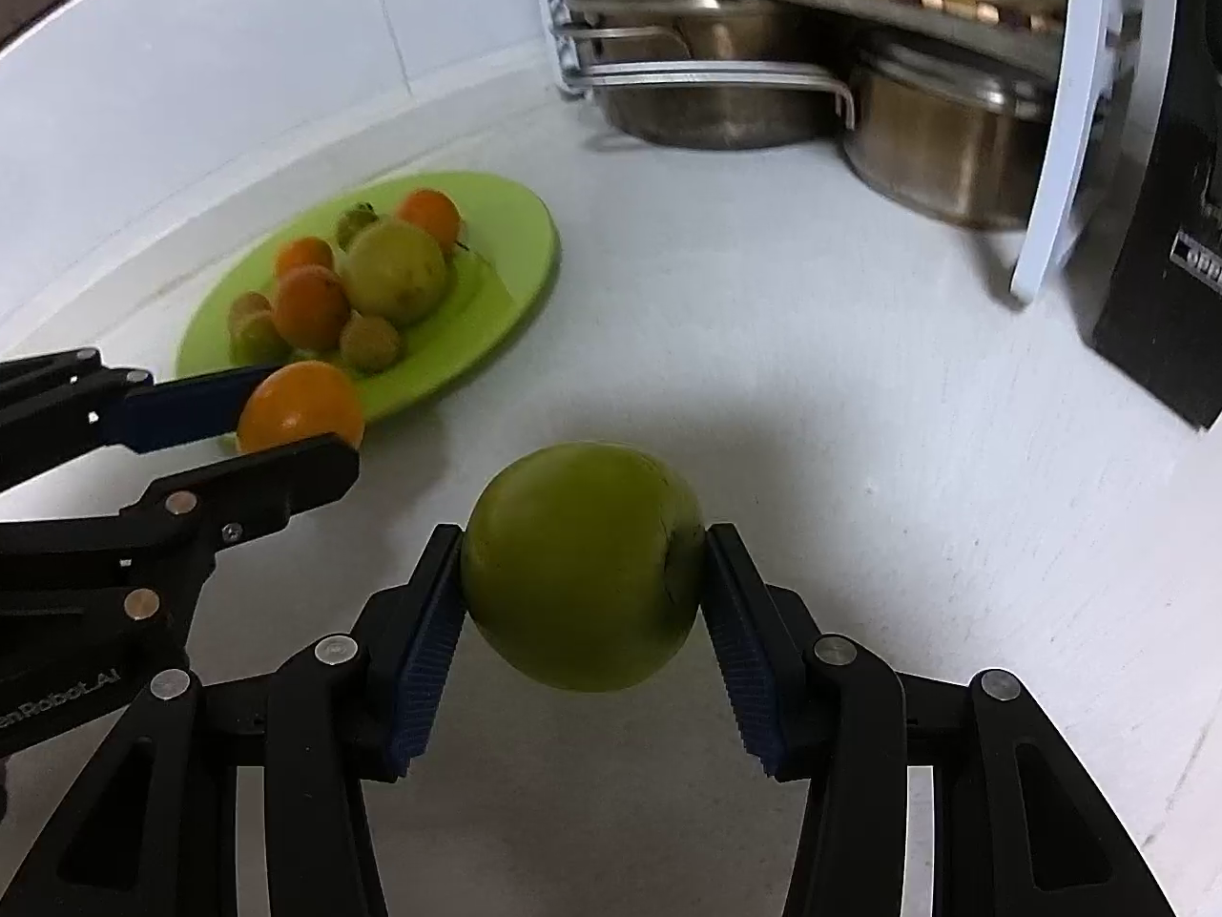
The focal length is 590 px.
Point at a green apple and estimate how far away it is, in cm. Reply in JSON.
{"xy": [583, 547], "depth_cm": 9.2}
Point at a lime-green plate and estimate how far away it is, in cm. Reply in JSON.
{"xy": [508, 237], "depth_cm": 29.9}
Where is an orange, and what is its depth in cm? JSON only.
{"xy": [301, 400], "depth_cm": 13.6}
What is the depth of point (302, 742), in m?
0.055
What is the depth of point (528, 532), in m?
0.096
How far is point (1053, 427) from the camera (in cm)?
18.0
